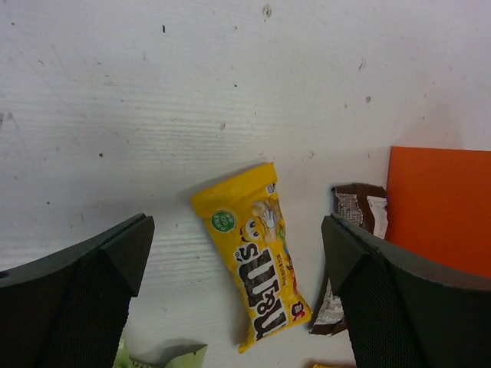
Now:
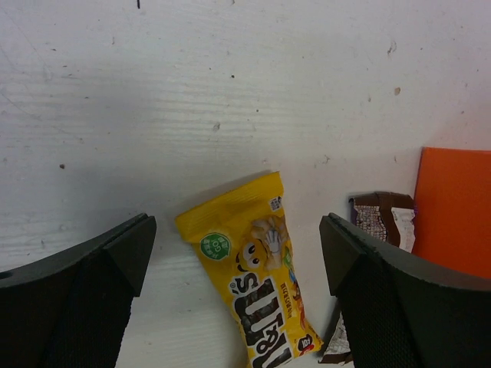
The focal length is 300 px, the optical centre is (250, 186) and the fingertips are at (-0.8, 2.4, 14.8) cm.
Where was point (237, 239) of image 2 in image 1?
[240, 215]
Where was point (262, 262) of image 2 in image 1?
[261, 235]
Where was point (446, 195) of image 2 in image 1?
[411, 184]
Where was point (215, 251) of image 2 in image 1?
[223, 225]
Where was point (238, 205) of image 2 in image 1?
[240, 188]
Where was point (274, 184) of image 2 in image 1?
[269, 173]
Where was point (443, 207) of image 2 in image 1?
[409, 195]
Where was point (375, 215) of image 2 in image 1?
[353, 201]
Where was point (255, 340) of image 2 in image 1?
[255, 301]
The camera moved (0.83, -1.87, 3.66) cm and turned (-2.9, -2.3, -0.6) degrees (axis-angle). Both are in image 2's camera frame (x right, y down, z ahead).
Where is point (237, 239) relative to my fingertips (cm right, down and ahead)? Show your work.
Same point in image 1: (240, 215)
Lens distortion: small
Without the rotation = (240, 215) rotated by (2.9, 2.3, 0.6) degrees = (252, 200)
Parallax in y = 200 - 239 = -39 px
Pixels from centre = 200 - 186 = 14 px
Depth = (focal length * move down - pixels from centre * move ahead) / parallax = (300 * (-1.87) - 14 * 3.66) / (-39) = (-561 - 51.24) / (-39) = -612.24 / (-39) = 15.7 cm
Right of the camera = (x - centre x) * depth / focal length = (237 - 250) * 15.7 / 300 = -0.7 cm
Down from the camera = (y - centre y) * depth / focal length = (239 - 186) * 15.7 / 300 = 2.8 cm
From the fingertips = (right, down, depth) - fingertips = (-0.7, 2.8, 15.7) - (-0.8, 2.4, 14.8) = (0.1, 0.4, 0.9) cm
Between the fingers? yes
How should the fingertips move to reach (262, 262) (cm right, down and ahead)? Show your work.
Same point in image 1: (261, 235)
Lens distortion: small
Without the rotation = (261, 235) rotated by (2.9, 2.3, 0.6) degrees = (273, 220)
Parallax in y = 220 - 262 = -42 px
Pixels from centre = 220 - 186 = 34 px
Depth = (focal length * move down - pixels from centre * move ahead) / parallax = (300 * (-1.87) - 34 * 3.66) / (-42) = (-561 - 124.44) / (-42) = -685.44 / (-42) = 16.3 cm
Right of the camera = (x - centre x) * depth / focal length = (262 - 250) * 16.3 / 300 = 0.7 cm
Down from the camera = (y - centre y) * depth / focal length = (262 - 186) * 16.3 / 300 = 4.1 cm
From the fingertips = (right, down, depth) - fingertips = (0.7, 4.1, 16.3) - (-0.8, 2.4, 14.8) = (1.5, 1.7, 1.5) cm
Between the fingers? no
